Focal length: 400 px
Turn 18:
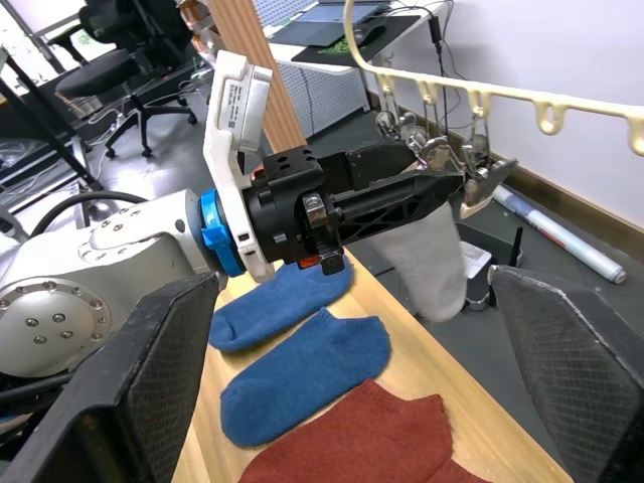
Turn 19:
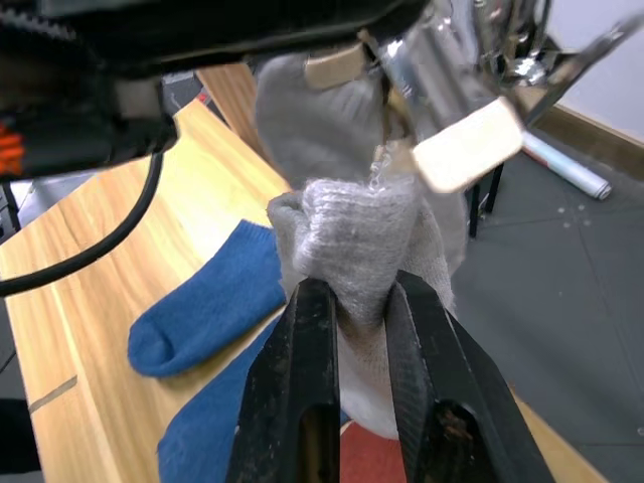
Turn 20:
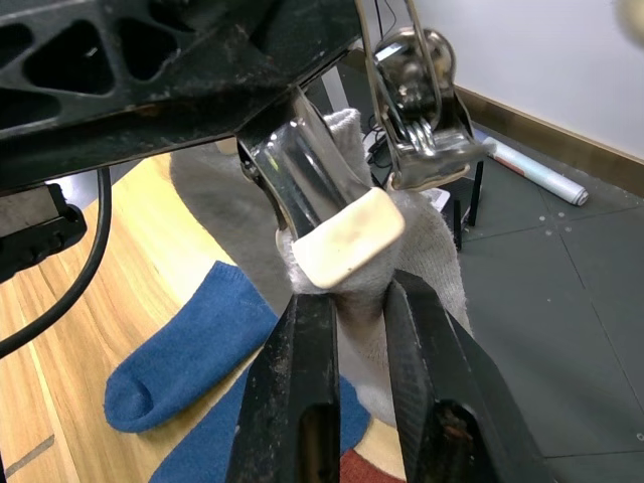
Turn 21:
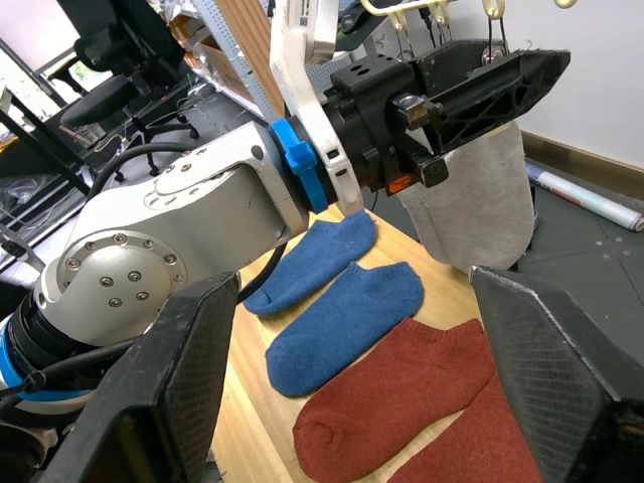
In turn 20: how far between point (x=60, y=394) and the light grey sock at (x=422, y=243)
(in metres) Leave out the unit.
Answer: 0.369
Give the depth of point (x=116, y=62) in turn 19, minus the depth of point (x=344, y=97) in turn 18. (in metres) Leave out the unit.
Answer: -1.536
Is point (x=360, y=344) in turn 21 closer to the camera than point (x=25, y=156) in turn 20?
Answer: no
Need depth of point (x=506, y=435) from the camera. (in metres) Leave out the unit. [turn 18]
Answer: 0.291
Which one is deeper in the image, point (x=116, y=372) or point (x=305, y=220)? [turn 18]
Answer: point (x=305, y=220)
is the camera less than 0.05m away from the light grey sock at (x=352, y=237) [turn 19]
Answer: no
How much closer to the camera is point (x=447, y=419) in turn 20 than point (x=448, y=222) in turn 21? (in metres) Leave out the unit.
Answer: 0.242
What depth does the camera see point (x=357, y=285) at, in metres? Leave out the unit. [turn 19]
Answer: 0.084
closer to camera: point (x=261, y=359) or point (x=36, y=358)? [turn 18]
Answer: point (x=36, y=358)
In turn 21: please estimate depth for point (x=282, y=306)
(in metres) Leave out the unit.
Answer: 0.435
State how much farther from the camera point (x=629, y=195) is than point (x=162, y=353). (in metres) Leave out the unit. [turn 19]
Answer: 0.575
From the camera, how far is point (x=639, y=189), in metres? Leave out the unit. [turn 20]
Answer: 0.856
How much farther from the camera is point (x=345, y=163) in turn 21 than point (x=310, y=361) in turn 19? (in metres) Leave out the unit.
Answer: 0.102
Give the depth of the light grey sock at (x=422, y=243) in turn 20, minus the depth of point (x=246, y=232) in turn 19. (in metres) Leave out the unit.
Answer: -0.239
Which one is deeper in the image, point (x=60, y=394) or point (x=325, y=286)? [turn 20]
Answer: point (x=60, y=394)
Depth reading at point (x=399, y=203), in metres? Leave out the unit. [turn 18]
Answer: 0.207
